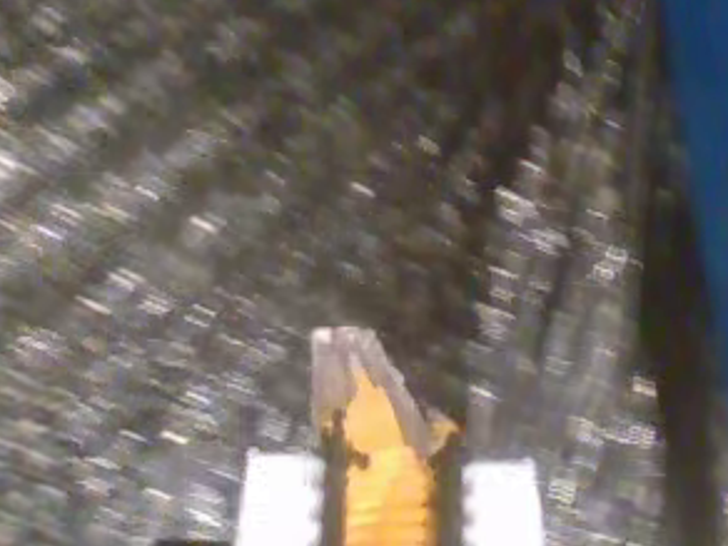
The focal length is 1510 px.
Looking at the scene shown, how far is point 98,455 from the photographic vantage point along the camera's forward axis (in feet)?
1.072

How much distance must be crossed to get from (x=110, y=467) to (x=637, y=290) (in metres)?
0.134

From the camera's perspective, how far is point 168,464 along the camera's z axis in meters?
0.332

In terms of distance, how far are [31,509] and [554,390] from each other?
0.406 feet

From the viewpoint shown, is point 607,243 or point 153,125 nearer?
point 153,125

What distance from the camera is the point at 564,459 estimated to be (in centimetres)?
36.6

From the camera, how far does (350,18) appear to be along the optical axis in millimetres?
345

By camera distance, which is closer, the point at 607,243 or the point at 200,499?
the point at 200,499

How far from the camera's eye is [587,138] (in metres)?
0.368

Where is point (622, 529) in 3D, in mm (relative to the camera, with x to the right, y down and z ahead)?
(63, 62, 373)

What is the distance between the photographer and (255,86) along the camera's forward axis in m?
0.337

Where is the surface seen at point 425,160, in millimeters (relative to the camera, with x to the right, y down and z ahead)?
(14, -26, 352)

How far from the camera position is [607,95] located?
370 mm

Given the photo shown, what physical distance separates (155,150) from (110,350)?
0.143 feet

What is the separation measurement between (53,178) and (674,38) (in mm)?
168

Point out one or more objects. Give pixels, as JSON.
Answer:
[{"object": "cable", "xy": [382, 504]}]

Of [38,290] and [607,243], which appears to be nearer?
[38,290]

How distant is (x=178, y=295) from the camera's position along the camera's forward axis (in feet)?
1.089
